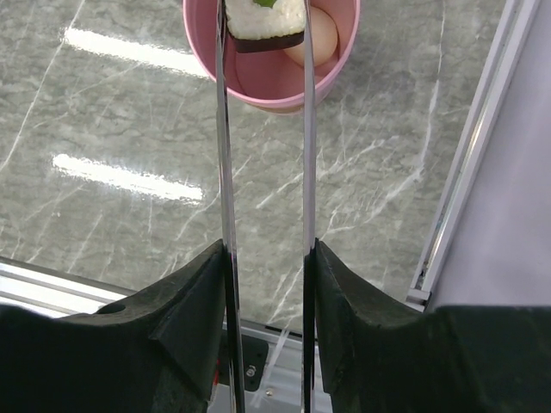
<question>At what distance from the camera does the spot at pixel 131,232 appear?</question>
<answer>398 millimetres</answer>
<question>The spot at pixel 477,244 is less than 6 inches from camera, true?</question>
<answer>no</answer>
